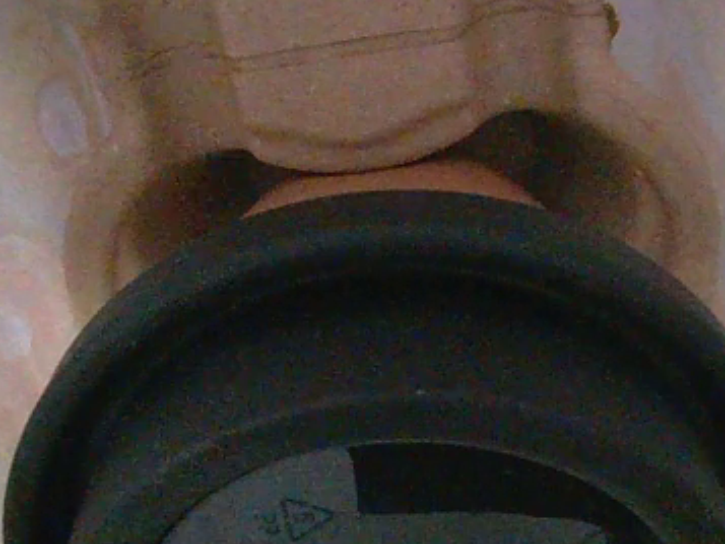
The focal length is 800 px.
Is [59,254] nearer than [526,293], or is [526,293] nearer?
[526,293]

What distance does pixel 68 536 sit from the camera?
93mm

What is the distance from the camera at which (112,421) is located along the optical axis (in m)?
0.085

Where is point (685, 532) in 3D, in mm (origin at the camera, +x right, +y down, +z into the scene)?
(31, 25, 73)

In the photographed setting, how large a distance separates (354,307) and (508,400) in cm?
1.8

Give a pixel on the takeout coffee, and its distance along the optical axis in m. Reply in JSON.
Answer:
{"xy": [399, 510], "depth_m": 0.073}

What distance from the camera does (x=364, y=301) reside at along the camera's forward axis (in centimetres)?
7.9

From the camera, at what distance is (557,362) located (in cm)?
7.5

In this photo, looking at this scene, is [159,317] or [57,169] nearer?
[159,317]

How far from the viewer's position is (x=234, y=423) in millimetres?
70

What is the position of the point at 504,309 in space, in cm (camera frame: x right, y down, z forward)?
(1.4, 0.4, 7.9)

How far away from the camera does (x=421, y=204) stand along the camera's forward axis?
82 mm

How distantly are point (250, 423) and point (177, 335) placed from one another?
17 millimetres

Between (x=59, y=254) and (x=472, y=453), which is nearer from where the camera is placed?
(x=472, y=453)

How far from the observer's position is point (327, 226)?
79 mm

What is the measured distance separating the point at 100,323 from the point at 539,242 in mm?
46

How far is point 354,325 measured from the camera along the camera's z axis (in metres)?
0.076

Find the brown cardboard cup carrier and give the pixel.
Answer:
(358,23)
